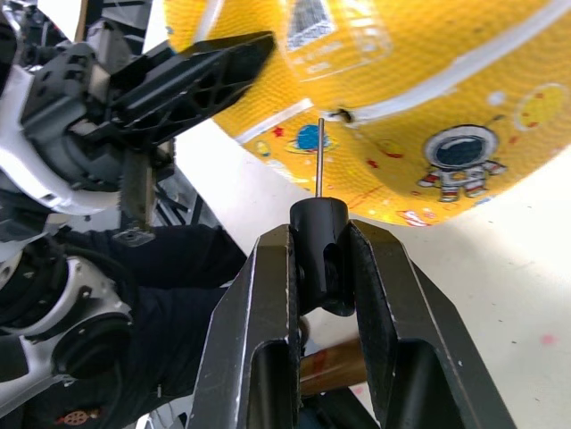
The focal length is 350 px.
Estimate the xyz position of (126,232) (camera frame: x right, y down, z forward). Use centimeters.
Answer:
(-6.5, 1.0, 14.5)

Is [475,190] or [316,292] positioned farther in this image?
[475,190]

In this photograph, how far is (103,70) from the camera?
0.154m

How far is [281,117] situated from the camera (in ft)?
0.526

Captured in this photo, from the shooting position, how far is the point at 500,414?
0.172ft

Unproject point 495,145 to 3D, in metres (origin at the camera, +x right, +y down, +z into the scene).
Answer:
(0.060, -0.018, 0.098)

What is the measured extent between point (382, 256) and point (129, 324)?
29.2 cm

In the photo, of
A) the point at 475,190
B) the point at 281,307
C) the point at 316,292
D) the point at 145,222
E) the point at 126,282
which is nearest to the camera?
the point at 281,307

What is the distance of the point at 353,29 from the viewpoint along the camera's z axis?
8.2 cm

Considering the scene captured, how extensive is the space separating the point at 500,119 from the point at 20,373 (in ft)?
1.193

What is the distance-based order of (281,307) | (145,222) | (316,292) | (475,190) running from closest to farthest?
(281,307) < (316,292) < (475,190) < (145,222)

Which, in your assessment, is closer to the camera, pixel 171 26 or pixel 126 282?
pixel 171 26

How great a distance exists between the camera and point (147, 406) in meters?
0.687

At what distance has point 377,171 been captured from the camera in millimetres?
126

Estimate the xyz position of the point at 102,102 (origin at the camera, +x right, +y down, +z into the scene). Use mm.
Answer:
(-75, -44, 144)

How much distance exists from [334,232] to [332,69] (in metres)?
0.044

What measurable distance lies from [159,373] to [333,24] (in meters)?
0.747

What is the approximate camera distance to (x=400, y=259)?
7.4cm

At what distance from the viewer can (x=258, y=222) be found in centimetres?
33.6

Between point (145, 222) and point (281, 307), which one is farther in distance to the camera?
point (145, 222)

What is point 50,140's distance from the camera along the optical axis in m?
0.141

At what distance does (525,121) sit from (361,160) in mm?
53

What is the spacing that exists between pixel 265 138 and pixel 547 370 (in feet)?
0.576
